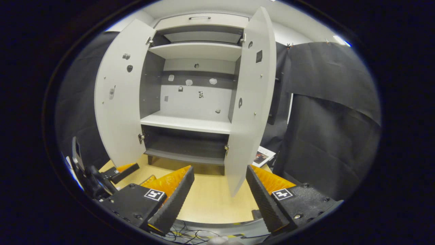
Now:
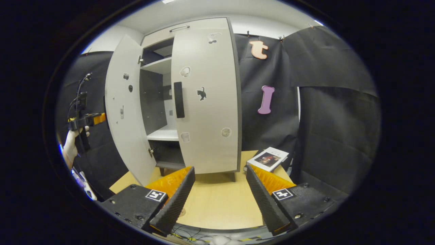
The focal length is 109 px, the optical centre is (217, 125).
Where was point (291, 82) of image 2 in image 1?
[287, 87]
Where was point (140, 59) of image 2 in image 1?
[150, 40]
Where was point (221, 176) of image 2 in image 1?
[211, 169]
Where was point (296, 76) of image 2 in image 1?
[293, 83]
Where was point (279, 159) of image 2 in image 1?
[266, 158]
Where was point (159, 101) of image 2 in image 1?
[156, 85]
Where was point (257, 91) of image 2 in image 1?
hidden
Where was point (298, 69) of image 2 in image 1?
[297, 78]
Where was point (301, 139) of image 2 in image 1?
[287, 142]
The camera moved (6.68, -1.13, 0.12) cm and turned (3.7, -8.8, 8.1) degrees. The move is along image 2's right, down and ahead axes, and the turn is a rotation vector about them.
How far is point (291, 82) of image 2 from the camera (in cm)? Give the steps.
Match in image 1: (287, 87)
Lens distortion: too large to triangulate
Depth by eye ≈ 78.5 cm
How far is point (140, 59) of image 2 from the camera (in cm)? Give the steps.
Match in image 1: (150, 40)
Lens distortion: too large to triangulate
Depth by eye ≈ 37.0 cm
